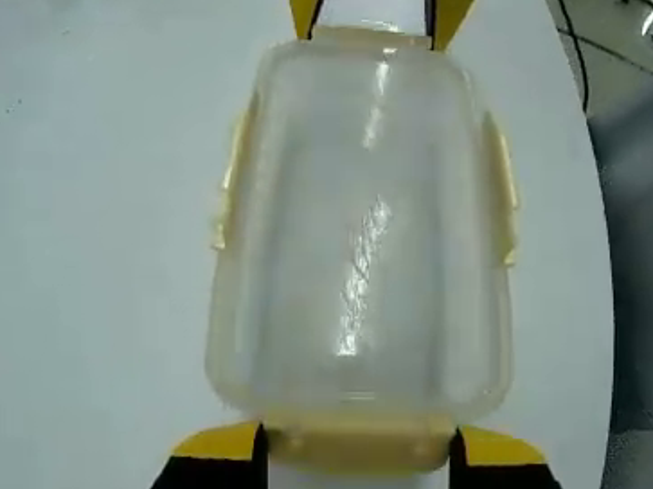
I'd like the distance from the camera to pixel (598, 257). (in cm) The depth is 23.3 cm.
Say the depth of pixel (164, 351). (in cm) Roughly 21.3 cm from the viewpoint.
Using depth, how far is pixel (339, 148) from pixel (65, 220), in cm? I get 23.2 cm.
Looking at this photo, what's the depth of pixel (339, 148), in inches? Around 6.1 in.
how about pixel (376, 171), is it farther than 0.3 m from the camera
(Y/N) N
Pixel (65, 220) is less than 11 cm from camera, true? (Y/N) N
